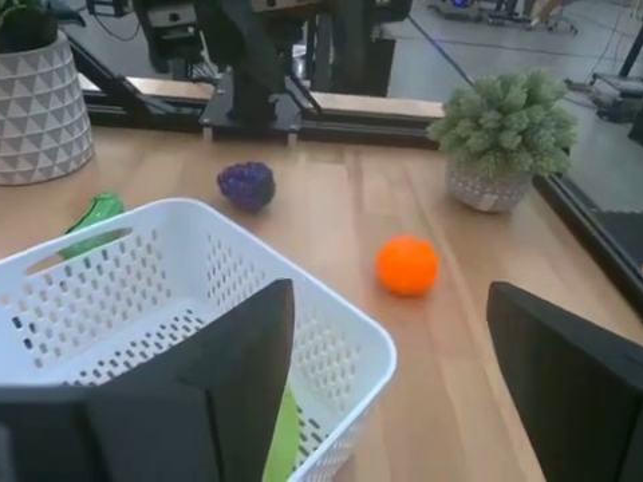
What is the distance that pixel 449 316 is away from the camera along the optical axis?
35.1 centimetres

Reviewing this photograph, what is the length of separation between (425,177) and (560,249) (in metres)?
0.181

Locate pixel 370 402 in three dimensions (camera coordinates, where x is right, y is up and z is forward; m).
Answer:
(0.022, -0.073, 0.195)

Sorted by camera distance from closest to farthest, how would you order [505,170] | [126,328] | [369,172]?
[126,328], [505,170], [369,172]

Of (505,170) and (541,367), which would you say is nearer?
(541,367)

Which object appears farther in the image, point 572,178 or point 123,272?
point 572,178

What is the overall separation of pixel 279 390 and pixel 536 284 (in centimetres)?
36.0

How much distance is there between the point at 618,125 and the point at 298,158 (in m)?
3.780

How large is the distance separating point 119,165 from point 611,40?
16.620 feet

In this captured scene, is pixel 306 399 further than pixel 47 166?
No

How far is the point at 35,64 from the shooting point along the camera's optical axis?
0.406 m

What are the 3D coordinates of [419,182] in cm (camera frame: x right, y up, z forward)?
(12.2, 7.2, 52.5)

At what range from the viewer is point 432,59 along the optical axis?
12.764ft

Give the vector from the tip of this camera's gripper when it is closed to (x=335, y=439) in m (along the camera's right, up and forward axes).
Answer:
(-0.011, -0.064, 0.069)

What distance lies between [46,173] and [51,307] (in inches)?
9.71

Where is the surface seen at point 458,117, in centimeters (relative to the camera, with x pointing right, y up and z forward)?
(14.3, 12.9, 44.1)

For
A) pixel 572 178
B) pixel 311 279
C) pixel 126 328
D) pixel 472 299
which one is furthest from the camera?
pixel 572 178

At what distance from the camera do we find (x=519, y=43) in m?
4.334

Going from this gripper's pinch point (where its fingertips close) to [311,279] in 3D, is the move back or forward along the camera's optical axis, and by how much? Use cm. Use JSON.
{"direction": "forward", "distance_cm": 14.1}

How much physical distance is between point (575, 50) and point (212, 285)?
4955mm

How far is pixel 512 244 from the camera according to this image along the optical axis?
437 millimetres

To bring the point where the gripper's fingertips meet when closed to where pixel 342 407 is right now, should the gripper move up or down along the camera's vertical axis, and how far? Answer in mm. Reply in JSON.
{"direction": "down", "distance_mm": 85}

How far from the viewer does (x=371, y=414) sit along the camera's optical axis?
0.912 feet

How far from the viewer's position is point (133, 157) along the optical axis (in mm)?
520

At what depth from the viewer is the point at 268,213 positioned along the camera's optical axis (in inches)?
17.68

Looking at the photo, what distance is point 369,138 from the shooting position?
594mm

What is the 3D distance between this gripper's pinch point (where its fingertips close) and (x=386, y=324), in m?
0.239
